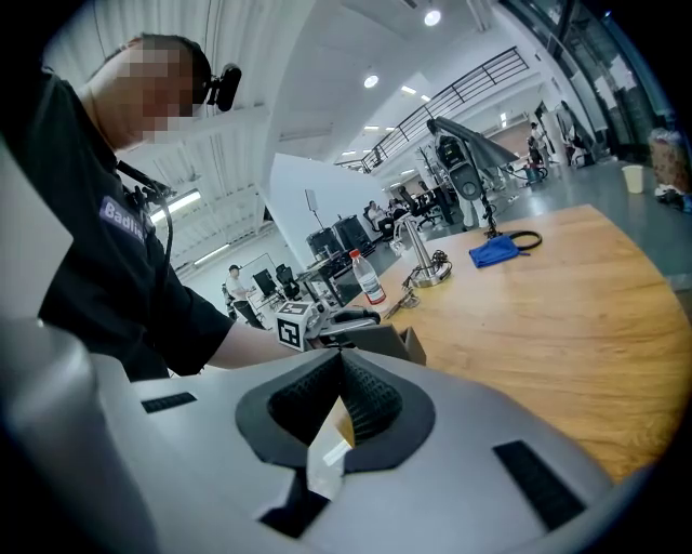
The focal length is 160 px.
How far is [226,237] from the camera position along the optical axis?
3672mm

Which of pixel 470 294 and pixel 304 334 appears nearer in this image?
pixel 304 334

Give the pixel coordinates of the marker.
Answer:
(332, 451)

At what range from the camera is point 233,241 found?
3.96m

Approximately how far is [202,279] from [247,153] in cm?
345.5

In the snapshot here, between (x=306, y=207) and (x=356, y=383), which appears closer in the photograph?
(x=356, y=383)

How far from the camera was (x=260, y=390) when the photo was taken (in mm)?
55

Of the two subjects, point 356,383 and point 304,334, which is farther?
point 304,334

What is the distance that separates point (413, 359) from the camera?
0.792 ft

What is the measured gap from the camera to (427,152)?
101.69 inches

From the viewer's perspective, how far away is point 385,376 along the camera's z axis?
0.235 ft

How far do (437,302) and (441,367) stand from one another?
0.22 m

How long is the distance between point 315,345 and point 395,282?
50.6 cm

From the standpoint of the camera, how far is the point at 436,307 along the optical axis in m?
0.42

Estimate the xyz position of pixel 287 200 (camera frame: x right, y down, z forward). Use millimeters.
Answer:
(-1189, -1496, 3079)

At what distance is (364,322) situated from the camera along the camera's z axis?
264 mm

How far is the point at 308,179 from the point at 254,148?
149.1 cm

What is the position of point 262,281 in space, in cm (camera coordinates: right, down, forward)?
(-166.0, 16.2, 306.2)
